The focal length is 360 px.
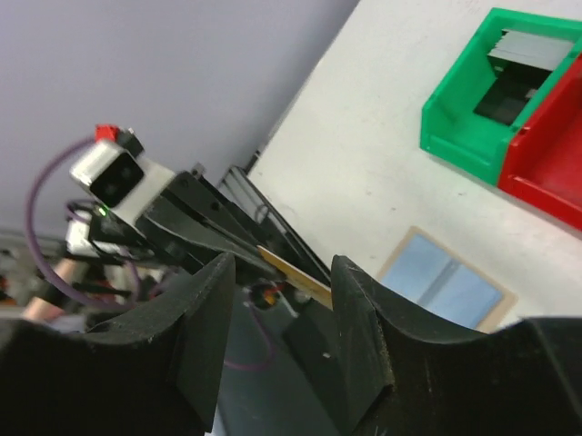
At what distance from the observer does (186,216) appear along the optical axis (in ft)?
0.94

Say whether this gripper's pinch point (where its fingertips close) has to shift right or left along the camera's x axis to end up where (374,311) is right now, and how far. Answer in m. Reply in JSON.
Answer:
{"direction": "right", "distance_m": 0.023}

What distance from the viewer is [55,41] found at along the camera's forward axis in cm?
52.6

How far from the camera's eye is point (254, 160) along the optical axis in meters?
0.82

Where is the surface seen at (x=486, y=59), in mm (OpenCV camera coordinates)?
(256, -203, 457)

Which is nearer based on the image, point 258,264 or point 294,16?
point 258,264

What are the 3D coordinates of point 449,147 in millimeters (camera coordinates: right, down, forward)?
(208, -90, 461)

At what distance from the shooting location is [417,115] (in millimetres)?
552

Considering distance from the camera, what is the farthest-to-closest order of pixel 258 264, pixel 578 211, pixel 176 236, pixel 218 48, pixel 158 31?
pixel 218 48 → pixel 158 31 → pixel 578 211 → pixel 176 236 → pixel 258 264

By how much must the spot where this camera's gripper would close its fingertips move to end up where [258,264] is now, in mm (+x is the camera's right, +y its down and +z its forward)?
(-19, 16, 112)

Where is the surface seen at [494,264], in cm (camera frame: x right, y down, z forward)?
(25.1, 5.9, 43.5)

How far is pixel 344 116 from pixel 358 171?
0.12 meters

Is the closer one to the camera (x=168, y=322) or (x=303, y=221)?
(x=168, y=322)

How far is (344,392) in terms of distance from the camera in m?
0.52

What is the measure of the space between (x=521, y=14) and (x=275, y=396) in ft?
2.12

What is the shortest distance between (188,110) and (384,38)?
388 millimetres

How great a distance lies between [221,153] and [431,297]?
53.8cm

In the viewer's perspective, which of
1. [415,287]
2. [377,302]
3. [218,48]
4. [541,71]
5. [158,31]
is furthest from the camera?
[218,48]

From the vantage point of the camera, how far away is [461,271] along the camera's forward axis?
1.497 ft

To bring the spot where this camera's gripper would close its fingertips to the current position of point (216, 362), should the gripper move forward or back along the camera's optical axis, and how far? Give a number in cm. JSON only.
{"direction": "back", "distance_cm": 3.7}

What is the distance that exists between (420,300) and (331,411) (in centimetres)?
21.7

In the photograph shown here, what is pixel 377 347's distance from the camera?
7.4 centimetres

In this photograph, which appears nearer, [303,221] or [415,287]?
[415,287]

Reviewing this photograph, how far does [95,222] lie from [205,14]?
1.460ft

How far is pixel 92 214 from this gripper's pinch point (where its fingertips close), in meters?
0.26

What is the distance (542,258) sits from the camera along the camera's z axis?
1.324ft

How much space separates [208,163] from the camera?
81.0 cm
